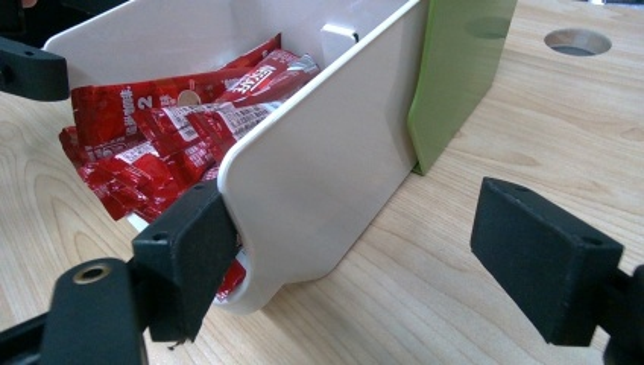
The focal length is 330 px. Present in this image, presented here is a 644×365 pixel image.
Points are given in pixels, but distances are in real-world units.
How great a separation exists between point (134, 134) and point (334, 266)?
13.0 cm

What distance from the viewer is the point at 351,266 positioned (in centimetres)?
18.0

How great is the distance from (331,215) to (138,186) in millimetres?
94

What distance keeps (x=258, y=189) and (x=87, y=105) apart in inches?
5.19

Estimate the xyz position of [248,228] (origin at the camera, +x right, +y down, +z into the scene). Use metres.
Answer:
(-0.020, 0.013, 0.089)

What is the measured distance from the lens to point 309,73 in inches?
7.99

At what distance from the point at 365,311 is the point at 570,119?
0.657ft

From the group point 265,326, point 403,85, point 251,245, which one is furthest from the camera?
point 265,326

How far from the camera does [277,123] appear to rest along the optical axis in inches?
3.07

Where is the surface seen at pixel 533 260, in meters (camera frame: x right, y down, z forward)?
(0.048, 0.018, 0.075)

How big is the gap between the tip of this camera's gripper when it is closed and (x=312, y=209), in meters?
0.013

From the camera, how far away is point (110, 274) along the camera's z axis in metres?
0.061

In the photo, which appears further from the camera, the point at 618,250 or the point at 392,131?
the point at 392,131

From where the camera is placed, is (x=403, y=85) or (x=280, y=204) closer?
(x=280, y=204)

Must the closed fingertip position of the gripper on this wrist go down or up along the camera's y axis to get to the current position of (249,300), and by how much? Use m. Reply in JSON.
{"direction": "down", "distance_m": 0.034}

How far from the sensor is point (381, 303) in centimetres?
16.5

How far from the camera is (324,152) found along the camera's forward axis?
9.9 cm

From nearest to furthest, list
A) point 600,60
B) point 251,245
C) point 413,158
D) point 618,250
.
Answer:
1. point 618,250
2. point 251,245
3. point 413,158
4. point 600,60

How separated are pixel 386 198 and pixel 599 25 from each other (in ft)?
0.961

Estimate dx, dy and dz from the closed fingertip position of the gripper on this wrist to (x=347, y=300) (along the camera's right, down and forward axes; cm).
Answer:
(0.4, 5.4, 5.6)

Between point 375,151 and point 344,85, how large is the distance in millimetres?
62

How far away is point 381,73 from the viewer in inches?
4.39

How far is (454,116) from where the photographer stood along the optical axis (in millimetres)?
209

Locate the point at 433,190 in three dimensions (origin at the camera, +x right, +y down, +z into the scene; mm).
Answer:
(70, 5, 206)

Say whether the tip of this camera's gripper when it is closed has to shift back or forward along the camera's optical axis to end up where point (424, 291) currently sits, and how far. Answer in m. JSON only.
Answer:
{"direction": "forward", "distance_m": 0.054}

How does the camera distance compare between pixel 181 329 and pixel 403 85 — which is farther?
pixel 403 85

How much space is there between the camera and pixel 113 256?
20.3 centimetres
